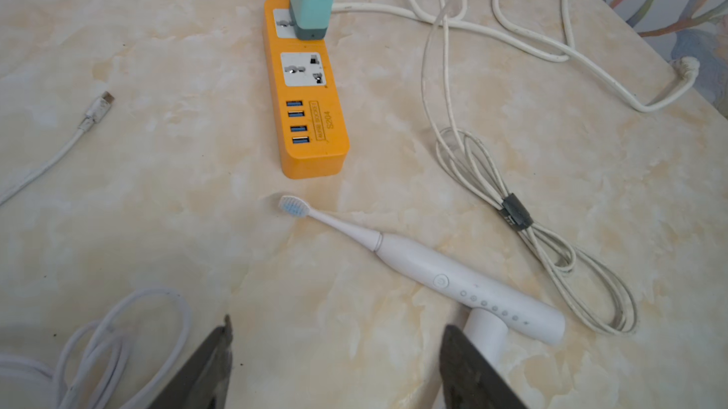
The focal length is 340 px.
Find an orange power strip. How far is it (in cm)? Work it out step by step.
Position in the image: (308, 111)
Opposite edges: (271, 90), (334, 82)
Size in the image = √((334 - 271)² + (90 - 82)²) = 64 px
Actual size ≈ 5.1 cm
Distance from the camera = focal length × actual size / size in the image = 340 × 5.1 / 64 = 27.1 cm
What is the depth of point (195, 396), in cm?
7.2
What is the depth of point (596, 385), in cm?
23.8
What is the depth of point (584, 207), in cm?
30.9
